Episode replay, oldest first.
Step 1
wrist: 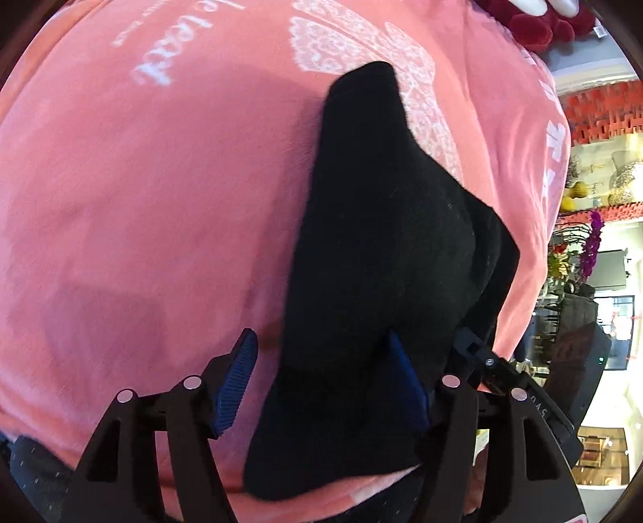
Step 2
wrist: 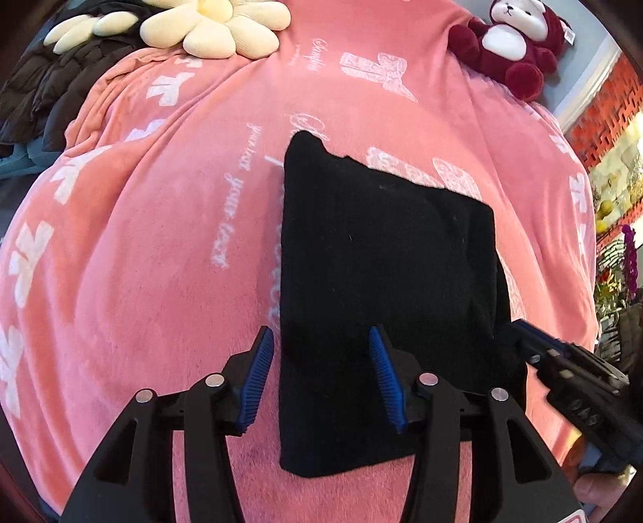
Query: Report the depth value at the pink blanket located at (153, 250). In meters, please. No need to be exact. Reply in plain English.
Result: Looking through the camera, the pink blanket located at (153, 250) is about 0.18 metres away.
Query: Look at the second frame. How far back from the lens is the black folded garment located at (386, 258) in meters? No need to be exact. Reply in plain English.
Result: The distance from the camera to the black folded garment located at (386, 258) is 0.16 metres.
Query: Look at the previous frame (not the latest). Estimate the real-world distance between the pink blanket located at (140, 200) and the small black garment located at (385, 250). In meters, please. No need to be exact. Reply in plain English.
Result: The pink blanket located at (140, 200) and the small black garment located at (385, 250) are 0.12 metres apart.
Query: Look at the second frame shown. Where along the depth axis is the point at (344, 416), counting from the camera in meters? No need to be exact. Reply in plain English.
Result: The image puts the point at (344, 416) at a depth of 0.12 metres.
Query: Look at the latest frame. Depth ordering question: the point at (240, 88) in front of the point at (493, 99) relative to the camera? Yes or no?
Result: yes
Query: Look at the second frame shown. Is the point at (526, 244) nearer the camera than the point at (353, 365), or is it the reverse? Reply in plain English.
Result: Of the point at (526, 244) and the point at (353, 365), the camera is closer to the point at (353, 365).
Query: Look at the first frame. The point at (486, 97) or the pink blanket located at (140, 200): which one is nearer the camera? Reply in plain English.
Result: Looking at the point at (486, 97) and the pink blanket located at (140, 200), what sits nearer the lens is the pink blanket located at (140, 200).
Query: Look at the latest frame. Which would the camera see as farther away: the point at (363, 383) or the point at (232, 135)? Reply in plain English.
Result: Between the point at (363, 383) and the point at (232, 135), the greater distance from the camera belongs to the point at (232, 135).
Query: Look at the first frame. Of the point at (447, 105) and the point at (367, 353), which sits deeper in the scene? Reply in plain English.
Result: Of the point at (447, 105) and the point at (367, 353), the one sitting further away is the point at (447, 105).
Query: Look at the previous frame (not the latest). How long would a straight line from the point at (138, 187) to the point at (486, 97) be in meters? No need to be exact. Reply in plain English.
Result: The direct distance between the point at (138, 187) and the point at (486, 97) works out to 0.67 metres.
